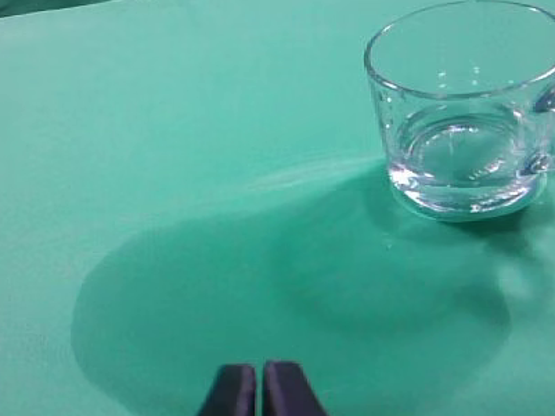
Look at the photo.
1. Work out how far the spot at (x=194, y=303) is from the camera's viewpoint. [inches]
12.9 inches from the camera.
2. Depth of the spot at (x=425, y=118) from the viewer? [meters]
The camera is 0.309 meters from the spot at (x=425, y=118).
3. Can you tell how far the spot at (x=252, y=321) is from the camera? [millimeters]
Somewhere near 313 millimeters.
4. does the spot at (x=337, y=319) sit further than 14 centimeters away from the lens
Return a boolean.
true
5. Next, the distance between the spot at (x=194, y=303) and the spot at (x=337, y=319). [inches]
Close to 2.8 inches.
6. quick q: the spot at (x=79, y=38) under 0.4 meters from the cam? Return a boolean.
false
